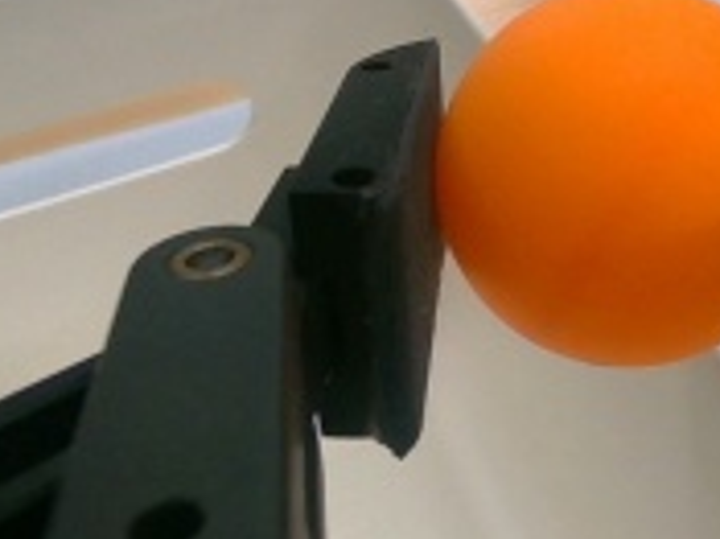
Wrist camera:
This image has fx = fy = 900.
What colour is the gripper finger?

The gripper finger is black.

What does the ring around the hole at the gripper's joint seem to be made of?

It seems to be made of metal.

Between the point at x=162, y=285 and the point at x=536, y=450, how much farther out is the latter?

That's about 190 mm.

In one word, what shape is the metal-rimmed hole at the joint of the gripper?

Round.

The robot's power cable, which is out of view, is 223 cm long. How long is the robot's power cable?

223 cm.

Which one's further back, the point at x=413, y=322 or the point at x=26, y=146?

My answer is the point at x=26, y=146.

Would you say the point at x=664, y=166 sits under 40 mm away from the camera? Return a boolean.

False

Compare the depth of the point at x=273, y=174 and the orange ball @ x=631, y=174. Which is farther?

The point at x=273, y=174, I'd say.

